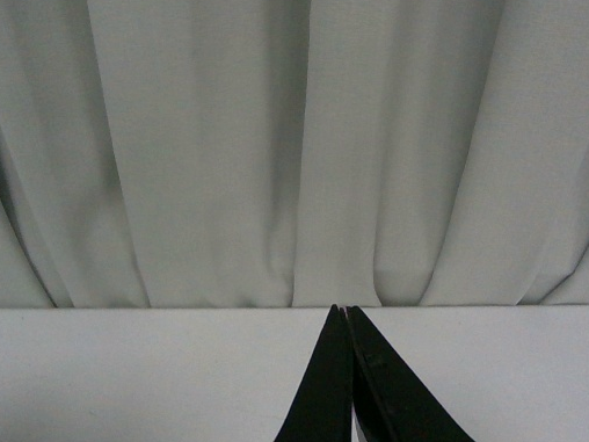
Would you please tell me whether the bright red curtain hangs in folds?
It does, but it's light grey, not red.

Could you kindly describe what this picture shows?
A black, pointed gripper extends over a plain, empty white surface, with a pale grey curtain hanging in folds behind it.

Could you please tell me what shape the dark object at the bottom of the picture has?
Tapered, narrowing to a point

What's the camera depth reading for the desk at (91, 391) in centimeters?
Around 39.0 cm

